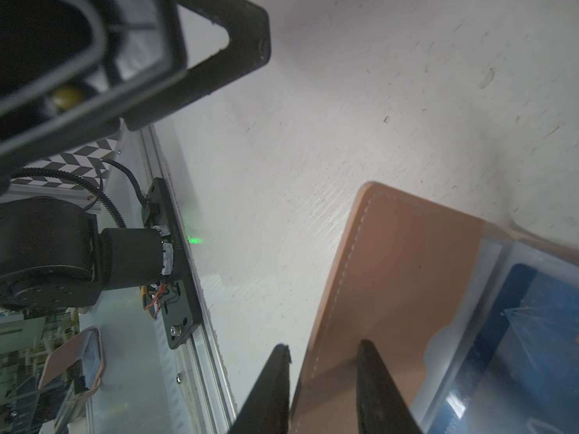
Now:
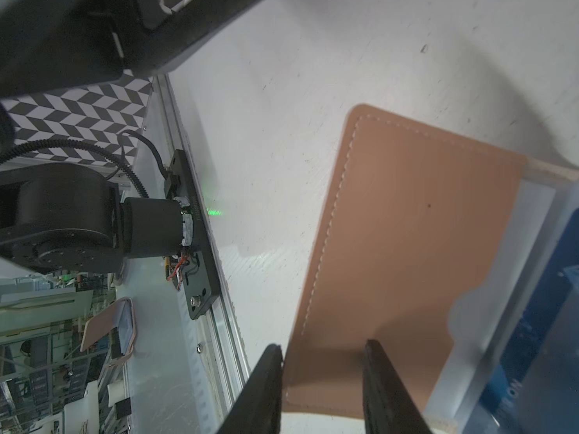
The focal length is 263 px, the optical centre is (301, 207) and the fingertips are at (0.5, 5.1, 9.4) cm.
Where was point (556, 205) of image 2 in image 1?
[501, 258]
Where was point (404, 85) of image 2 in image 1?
[371, 147]
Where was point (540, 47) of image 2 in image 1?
[470, 132]
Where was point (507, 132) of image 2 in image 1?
[449, 194]
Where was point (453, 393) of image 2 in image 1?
[421, 406]
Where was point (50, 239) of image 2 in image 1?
[27, 277]
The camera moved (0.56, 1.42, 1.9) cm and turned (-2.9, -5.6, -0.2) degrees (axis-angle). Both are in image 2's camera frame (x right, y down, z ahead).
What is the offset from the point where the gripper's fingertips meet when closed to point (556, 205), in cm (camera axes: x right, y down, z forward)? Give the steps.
Match in image 1: (501, 258)
Lens distortion: small, but non-square pixels can throw off triangulation
Depth by eye ≈ 8.6 cm
Right of the camera = (x − centre x) × depth ÷ focal length = (556 − 301) × 8.6 ÷ 263 = 8.3 cm
Down from the camera = (y − centre y) × depth ÷ focal length = (205 − 207) × 8.6 ÷ 263 = -0.1 cm
From the fingertips = (right, down, depth) − fingertips = (8.3, -0.1, 8.6) − (0.5, 5.1, 9.4) = (7.8, -5.2, -0.8) cm
Between the fingers? no
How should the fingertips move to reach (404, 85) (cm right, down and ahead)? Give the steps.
Match in image 1: (371, 147)
Lens distortion: small, but non-square pixels can throw off triangulation
Depth by eye ≈ 12.3 cm
Right of the camera ≈ 4.8 cm
Down from the camera ≈ -5.3 cm
From the fingertips = (right, down, depth) − fingertips = (4.8, -5.3, 12.3) − (0.5, 5.1, 9.4) = (4.3, -10.4, 2.9) cm
Between the fingers? no
